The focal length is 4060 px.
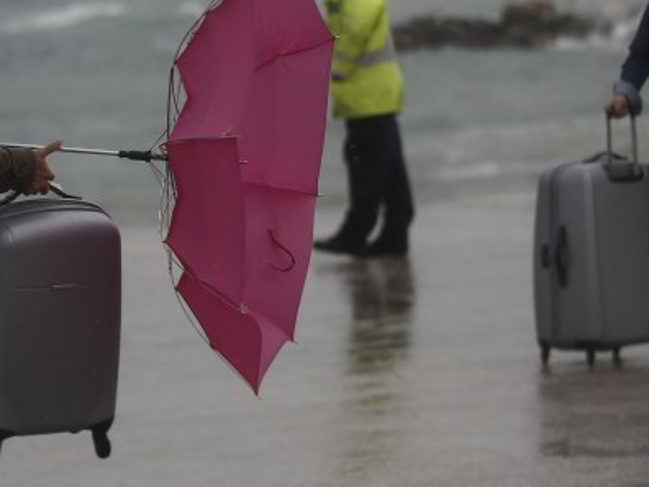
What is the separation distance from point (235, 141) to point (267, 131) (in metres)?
0.38

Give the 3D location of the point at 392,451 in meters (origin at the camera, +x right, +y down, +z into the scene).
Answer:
(0.20, 0.62, 12.07)

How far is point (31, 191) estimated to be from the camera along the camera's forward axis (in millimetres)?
8717

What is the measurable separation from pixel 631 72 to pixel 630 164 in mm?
331

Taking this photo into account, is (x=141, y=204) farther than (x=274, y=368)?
Yes

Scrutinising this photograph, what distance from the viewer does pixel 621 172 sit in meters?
14.2

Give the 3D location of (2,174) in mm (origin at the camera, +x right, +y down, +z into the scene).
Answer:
(-679, -145, 8562)

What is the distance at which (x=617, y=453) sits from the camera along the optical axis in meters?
11.7

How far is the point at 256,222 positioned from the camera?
9.05 meters

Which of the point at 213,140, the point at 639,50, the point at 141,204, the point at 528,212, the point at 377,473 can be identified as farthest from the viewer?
the point at 141,204

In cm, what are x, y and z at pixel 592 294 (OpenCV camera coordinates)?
(94, 18, 1418)

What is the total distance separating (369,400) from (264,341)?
458 centimetres

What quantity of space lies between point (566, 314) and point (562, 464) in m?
2.86

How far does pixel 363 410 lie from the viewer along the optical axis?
43.6 feet

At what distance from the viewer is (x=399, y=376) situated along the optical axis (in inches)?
572

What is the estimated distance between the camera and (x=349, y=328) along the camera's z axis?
16.6 meters

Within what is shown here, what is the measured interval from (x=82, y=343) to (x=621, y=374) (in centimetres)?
514

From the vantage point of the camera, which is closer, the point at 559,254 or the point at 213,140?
the point at 213,140

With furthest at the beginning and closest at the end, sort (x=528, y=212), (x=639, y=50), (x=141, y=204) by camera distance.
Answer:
(x=141, y=204), (x=528, y=212), (x=639, y=50)

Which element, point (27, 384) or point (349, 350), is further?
point (349, 350)

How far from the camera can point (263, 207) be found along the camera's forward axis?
906 cm

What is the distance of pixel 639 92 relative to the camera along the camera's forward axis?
46.4 feet

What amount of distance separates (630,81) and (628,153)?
94.4ft
